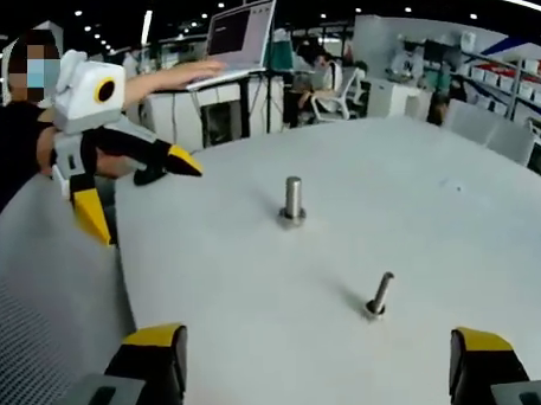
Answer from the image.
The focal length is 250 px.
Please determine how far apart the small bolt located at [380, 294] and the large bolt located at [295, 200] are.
About 15.9 centimeters.

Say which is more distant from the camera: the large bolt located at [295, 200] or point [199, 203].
Farther: point [199, 203]

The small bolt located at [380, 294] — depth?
Close to 19.2 centimeters.

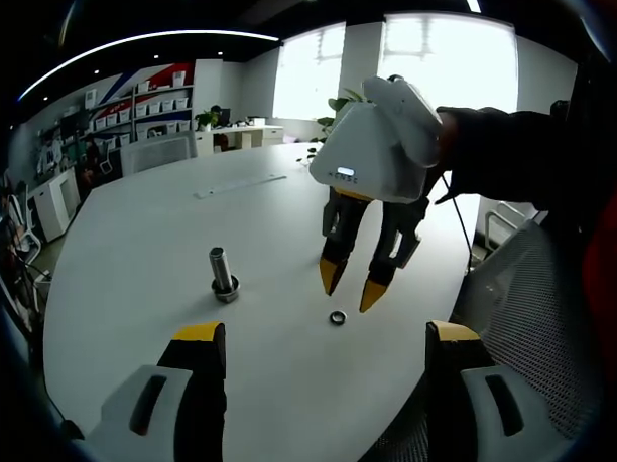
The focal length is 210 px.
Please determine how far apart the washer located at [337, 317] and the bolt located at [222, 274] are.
About 13.9 centimeters.

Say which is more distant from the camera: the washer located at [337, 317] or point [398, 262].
Farther: the washer located at [337, 317]

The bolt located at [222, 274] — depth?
Close to 22.0 centimeters.

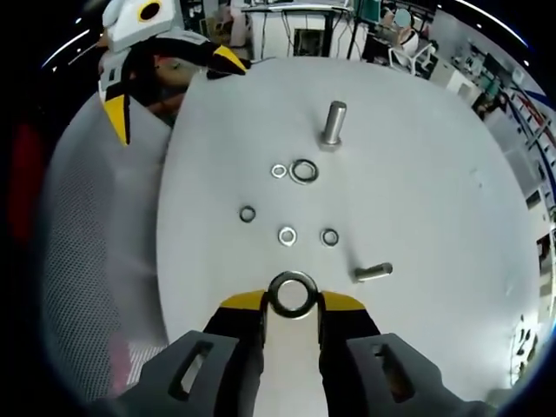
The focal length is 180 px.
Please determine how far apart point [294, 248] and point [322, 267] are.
About 3.3 centimeters.

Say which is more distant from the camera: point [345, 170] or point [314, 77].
Farther: point [314, 77]

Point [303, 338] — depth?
Close to 14.1 centimeters.

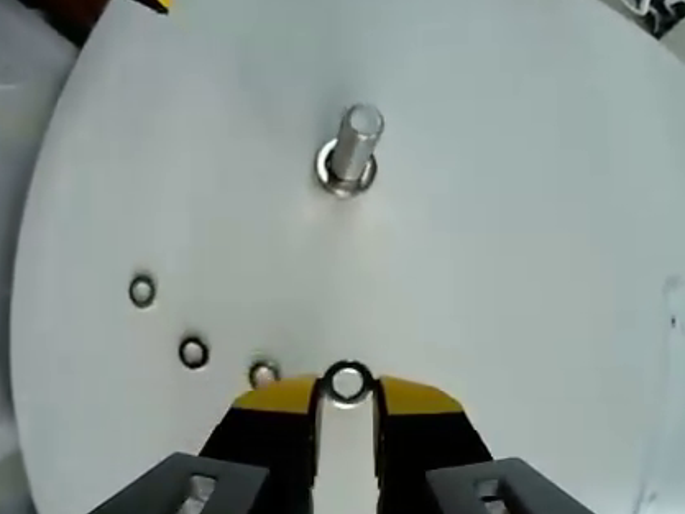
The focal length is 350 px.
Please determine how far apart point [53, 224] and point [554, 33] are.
About 49.5 centimeters.

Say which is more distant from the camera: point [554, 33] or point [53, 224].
Farther: point [554, 33]

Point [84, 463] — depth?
Close to 15.1 centimeters.

